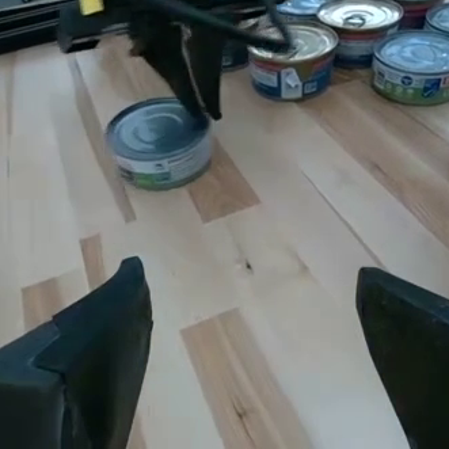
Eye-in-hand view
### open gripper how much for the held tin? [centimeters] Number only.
7.8

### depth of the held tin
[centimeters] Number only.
33.7

